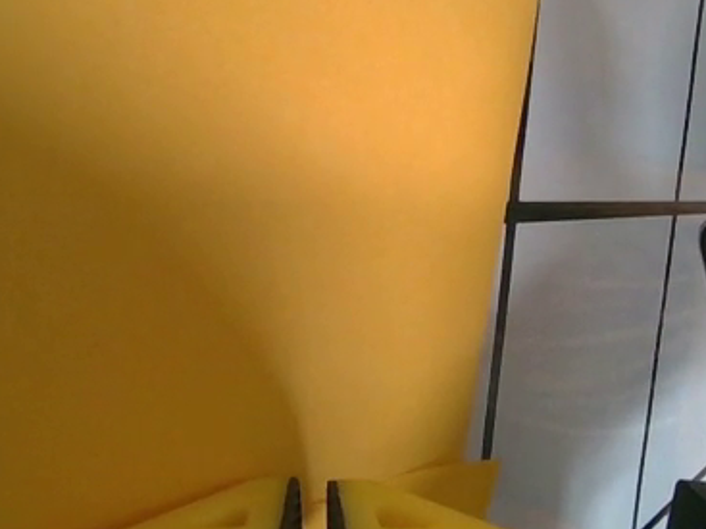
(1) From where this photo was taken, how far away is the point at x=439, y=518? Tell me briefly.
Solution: About 3.2 inches.
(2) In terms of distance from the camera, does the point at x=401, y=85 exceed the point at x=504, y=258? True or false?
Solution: false
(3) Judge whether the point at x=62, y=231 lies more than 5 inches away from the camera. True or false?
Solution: false
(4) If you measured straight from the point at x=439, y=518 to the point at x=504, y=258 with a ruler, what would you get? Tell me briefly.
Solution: ~2.8 inches
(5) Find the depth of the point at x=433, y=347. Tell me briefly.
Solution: Around 4.9 inches.
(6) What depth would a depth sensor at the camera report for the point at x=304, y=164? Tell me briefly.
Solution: 3.7 inches, roughly.
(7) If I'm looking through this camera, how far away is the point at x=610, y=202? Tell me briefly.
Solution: I'd say 7.1 inches.
